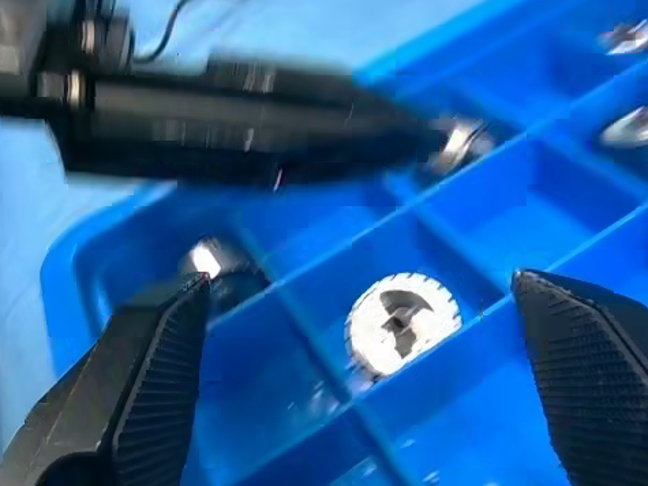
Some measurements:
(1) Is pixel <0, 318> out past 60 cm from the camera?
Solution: no
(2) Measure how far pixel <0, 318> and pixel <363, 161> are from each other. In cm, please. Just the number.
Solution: 22
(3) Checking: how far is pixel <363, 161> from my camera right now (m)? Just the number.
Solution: 0.12
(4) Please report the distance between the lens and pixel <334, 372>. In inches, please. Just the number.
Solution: 7
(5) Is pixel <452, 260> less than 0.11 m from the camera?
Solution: no
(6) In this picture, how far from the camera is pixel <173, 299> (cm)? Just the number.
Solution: 8
